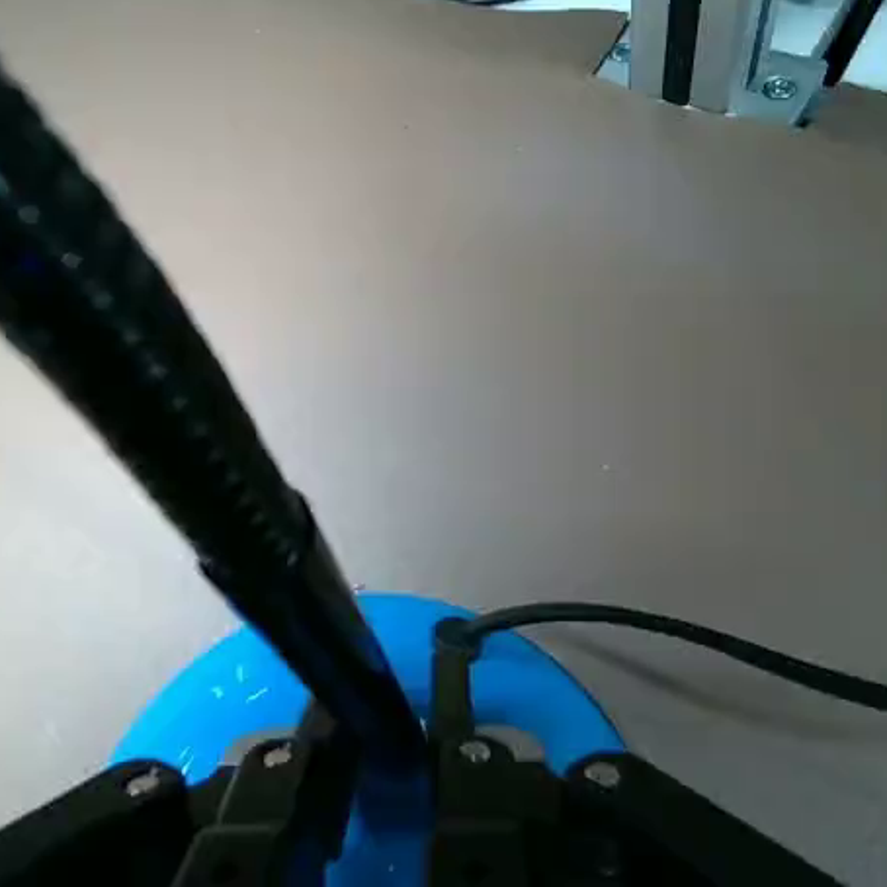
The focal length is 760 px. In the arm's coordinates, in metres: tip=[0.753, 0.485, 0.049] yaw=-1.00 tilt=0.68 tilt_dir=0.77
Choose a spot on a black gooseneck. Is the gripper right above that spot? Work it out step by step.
Black gooseneck: pixel (73, 321)
Going straight down, the gripper lands at: (404, 686)
Error right in the picture ~ 0.007 m (as if seen from straight overhead; perspective puts the point's pixel left of the landing spot)
Error up in the picture ~ -0.004 m
Picture right, in the arm's axes = (cos(yaw), sin(yaw)) = (cos(-1.00), sin(-1.00)) = (0.540, -0.841)
Picture up, in the arm's axes = (-sin(yaw), cos(yaw)) = (0.841, 0.540)
Move = error right * picture right + error up * picture up = 0.007 * (0.540, -0.841) + (-0.004) * (0.841, 0.540) = (0.000, -0.008) m
New position = tip + move = (0.753, 0.485) + (0.000, -0.008) = (0.753, 0.477) m
Length of the move = sqrt(0.000**2 + (-0.008)**2) = 0.008 m
Lined up (within 0.02 m)? 0.008 < 0.02, so yes
